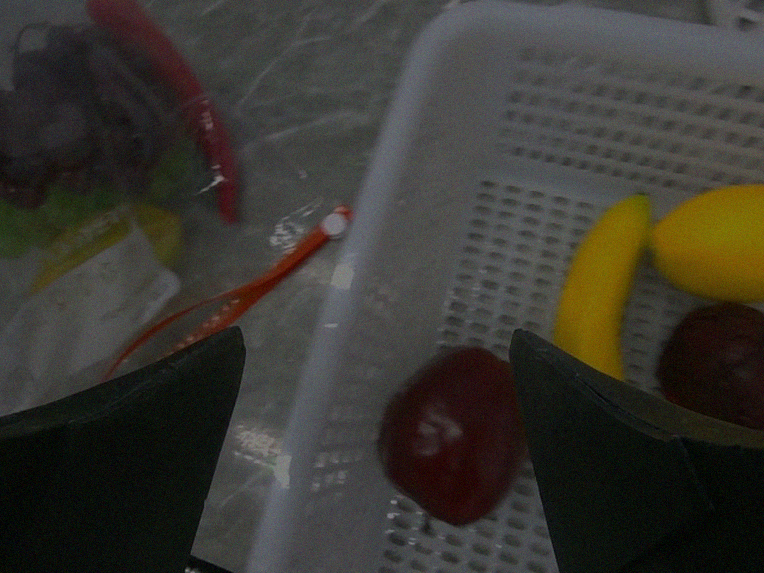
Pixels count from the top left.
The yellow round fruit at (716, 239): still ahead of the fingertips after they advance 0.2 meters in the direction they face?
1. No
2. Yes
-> 1
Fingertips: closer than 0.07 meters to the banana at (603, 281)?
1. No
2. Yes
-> 1
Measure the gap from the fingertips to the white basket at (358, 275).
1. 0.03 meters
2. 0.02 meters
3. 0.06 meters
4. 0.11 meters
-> 3
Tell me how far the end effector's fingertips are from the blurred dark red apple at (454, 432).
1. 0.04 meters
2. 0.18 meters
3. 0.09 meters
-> 3
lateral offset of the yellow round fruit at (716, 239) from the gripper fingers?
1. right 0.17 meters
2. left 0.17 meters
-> 1
